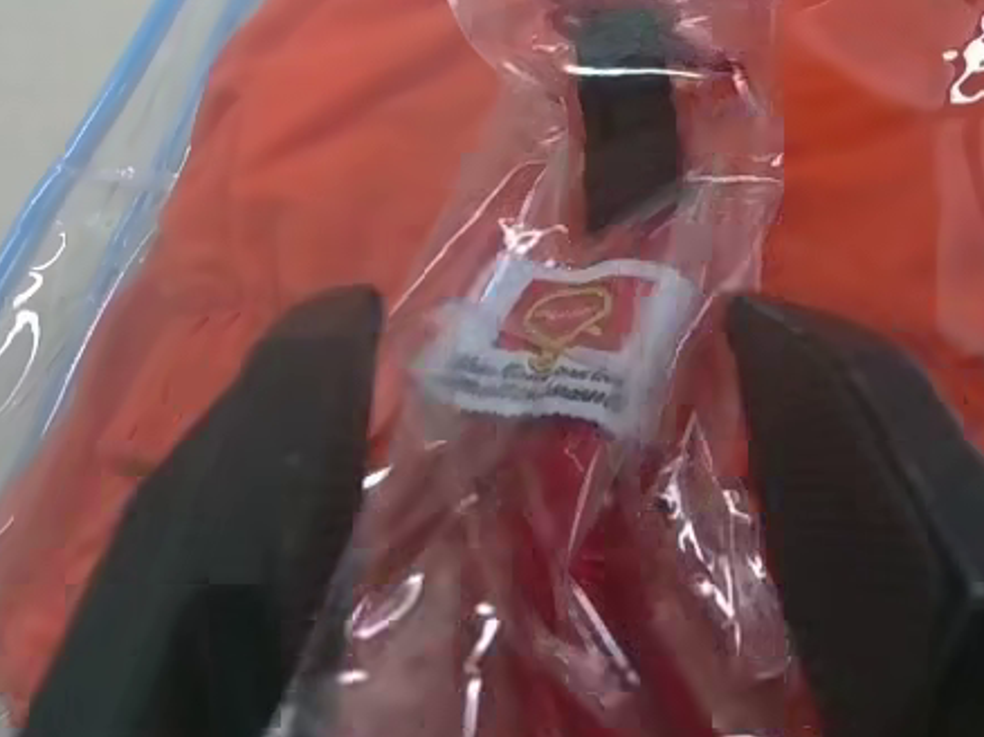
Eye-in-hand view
At full length, the small white label at (553, 340) measures close to 1.1 in.
In the comparison between the cloth at (324, 70) and the small white label at (553, 340), the closer to the camera is the small white label.
